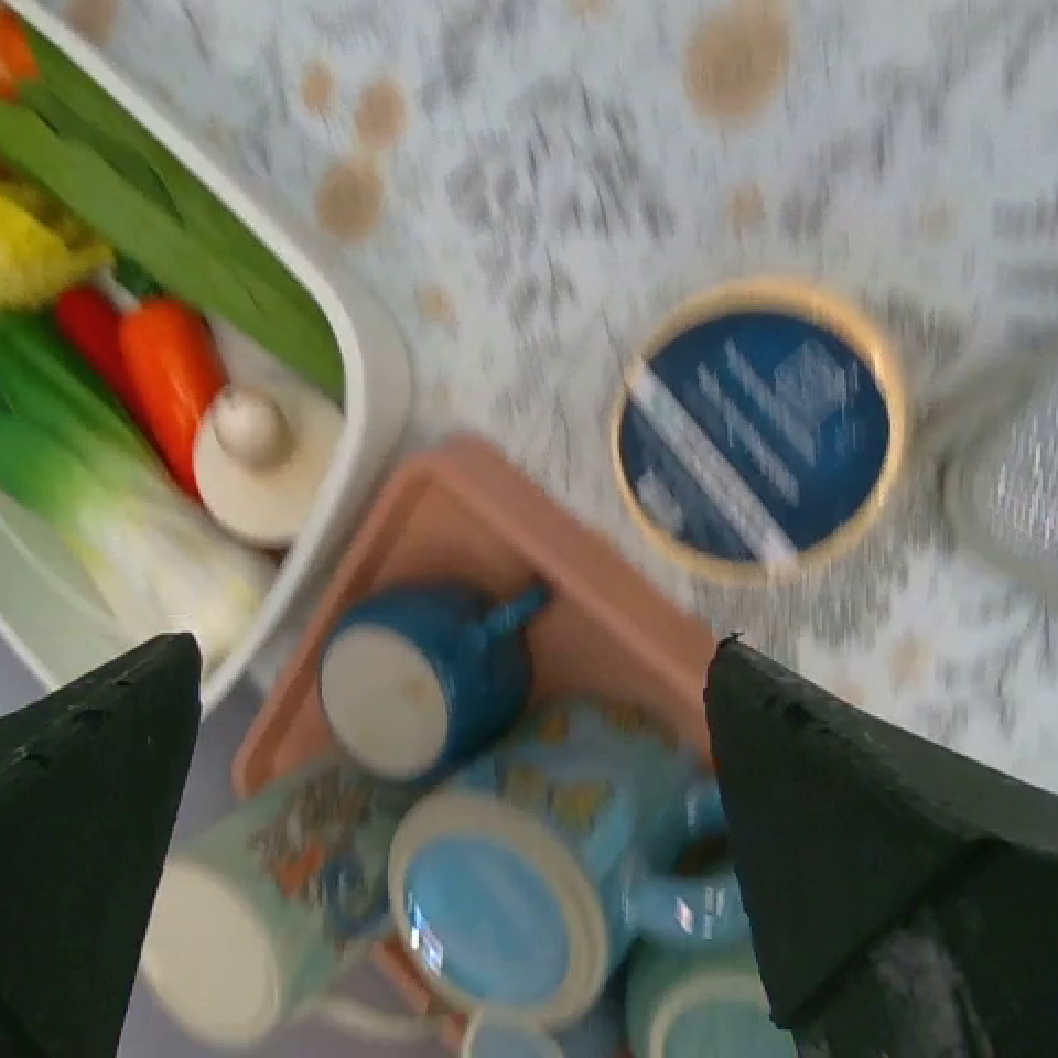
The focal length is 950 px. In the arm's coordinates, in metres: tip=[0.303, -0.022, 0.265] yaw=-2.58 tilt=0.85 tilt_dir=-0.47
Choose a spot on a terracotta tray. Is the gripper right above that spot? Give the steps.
Terracotta tray: at (466, 523)
Spot straight below the gripper: (766, 500)
Gap right in the picture ≈ -0.135 m
Gap up in the picture ≈ -0.024 m
Picture right, in the arm's axes = (cos(yaw), sin(yaw)) = (cos(-2.58), sin(-2.58)) = (-0.846, -0.533)
Picture up, in the arm's axes = (-sin(yaw), cos(yaw)) = (0.533, -0.846)
Move = gap right · picture right + gap up · picture up = -0.135 · (-0.846, -0.533) + (-0.024) · (0.533, -0.846) = (0.101, 0.092) m
New position = tip + move = (0.303, -0.022) + (0.101, 0.092) = (0.404, 0.070) m
Length of the move = √(0.101² + 0.092²) = 0.137 m
Lined up (within 0.02 m)? 0.137 ≥ 0.02, so no
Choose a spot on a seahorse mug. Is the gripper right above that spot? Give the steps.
Seahorse mug: at (536, 847)
Spot straight below the gripper: (766, 500)
Gap right in the picture ≈ -0.044 m
Gap up in the picture ≈ -0.104 m
Picture right, in the arm's axes = (cos(yaw), sin(yaw)) = (cos(-2.58), sin(-2.58)) = (-0.846, -0.533)
Picture up, in the arm's axes = (-sin(yaw), cos(yaw)) = (0.533, -0.846)
Move = gap right · picture right + gap up · picture up = -0.044 · (-0.846, -0.533) + (-0.104) · (0.533, -0.846) = (-0.018, 0.111) m
New position = tip + move = (0.303, -0.022) + (-0.018, 0.111) = (0.285, 0.089) m
Length of the move = √((-0.018)² + 0.111²) = 0.112 m
Lined up (within 0.02 m)? 0.112 ≥ 0.02, so no
